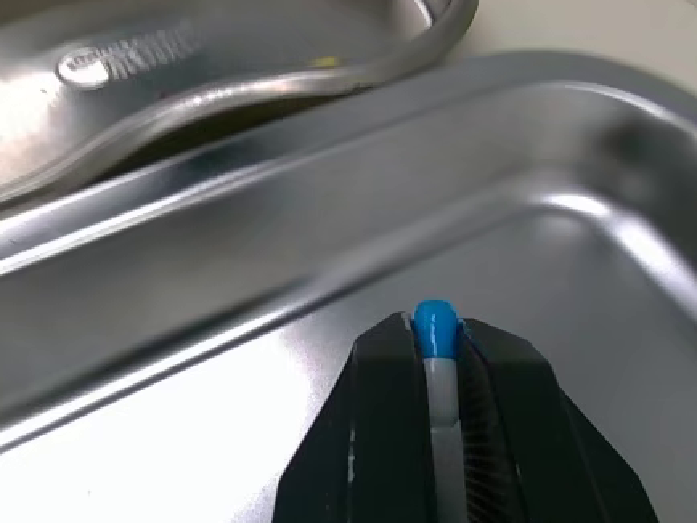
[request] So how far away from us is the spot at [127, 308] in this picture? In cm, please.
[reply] around 11.4 cm
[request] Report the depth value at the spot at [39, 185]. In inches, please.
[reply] around 4.4 in
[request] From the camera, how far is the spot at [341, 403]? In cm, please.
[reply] around 7.6 cm
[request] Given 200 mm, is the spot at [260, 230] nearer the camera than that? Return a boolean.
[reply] true
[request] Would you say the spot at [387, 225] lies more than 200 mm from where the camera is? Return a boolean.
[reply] false
